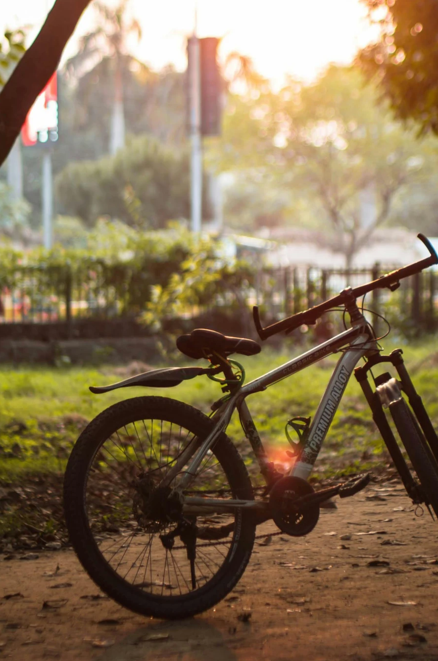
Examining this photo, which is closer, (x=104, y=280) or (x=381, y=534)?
(x=381, y=534)

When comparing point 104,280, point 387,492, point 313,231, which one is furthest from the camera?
point 313,231

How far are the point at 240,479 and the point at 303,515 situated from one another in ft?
0.96

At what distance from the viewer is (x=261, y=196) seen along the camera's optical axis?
198 feet

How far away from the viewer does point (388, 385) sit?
446 centimetres

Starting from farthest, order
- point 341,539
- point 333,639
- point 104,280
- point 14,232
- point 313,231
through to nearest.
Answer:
point 313,231, point 14,232, point 104,280, point 341,539, point 333,639

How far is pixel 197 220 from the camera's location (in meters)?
35.3

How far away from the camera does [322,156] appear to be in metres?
38.5

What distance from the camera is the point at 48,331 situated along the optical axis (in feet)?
53.4

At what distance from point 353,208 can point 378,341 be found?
45064mm

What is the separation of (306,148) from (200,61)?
9.63m

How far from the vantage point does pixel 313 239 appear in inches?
2328

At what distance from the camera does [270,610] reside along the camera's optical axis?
4382 millimetres

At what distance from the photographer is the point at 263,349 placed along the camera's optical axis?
53.7 ft

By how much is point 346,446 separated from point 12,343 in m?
7.66

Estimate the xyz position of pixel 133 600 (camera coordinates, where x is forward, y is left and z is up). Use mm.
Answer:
(4158, 323, -1021)

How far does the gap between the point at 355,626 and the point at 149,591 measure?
805 mm

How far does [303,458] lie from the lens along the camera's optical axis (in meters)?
4.38

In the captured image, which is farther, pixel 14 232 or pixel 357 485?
pixel 14 232

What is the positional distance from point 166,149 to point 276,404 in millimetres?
36222

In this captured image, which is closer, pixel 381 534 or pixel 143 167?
pixel 381 534

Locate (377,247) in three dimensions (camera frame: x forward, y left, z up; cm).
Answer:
(6149, -926, 485)

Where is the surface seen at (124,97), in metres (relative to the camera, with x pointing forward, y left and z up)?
(52.30, 4.69, 11.54)
